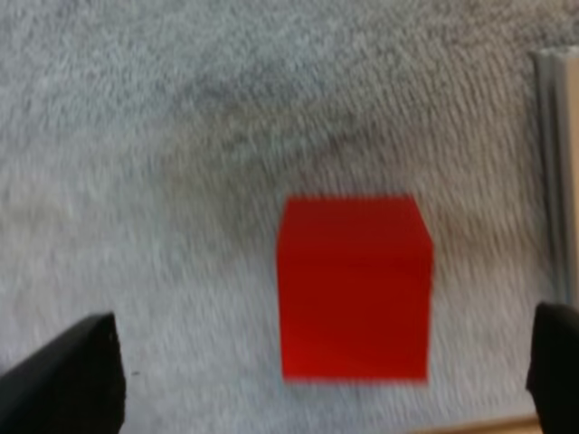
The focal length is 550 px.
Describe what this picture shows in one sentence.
A plain red block sits on a mottled grey surface, with dark gripper tips at the lower corners and pale, wood-coloured strips at the right and bottom edges.
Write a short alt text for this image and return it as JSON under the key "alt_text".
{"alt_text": "Close-up view of a red block on a grey surface, between two dark gripper tips."}
Which one is deeper in the image, the point at [190, 405] or the point at [409, 321]?
The point at [190, 405].
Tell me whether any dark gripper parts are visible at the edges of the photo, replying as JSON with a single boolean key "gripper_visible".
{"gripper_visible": true}
